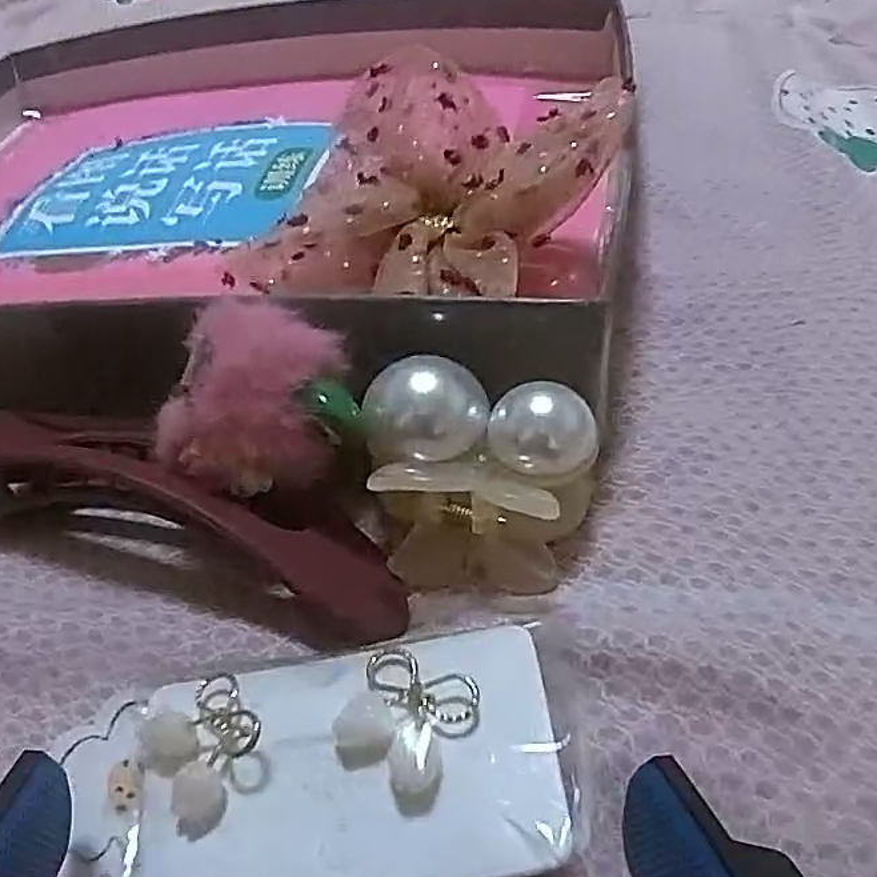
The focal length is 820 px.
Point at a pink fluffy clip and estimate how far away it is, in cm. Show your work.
Location: (248, 411)
Opposite edges: (223, 493), (296, 312)
Apparent size = sqrt((296 - 223)^2 + (493 - 312)^2) = 195 px
Physical size: about 3.6 cm
Depth = focal length * physical size / apparent size = 820 * 3.6 / 195 = 15.1 cm
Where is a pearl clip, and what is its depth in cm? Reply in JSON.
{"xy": [481, 463], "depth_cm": 14.3}
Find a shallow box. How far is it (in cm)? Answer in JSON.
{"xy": [156, 332], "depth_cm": 16.9}
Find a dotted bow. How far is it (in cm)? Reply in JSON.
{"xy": [449, 169], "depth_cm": 19.8}
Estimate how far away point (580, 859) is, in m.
0.11
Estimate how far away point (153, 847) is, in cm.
12.0
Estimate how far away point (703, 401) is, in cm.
16.7
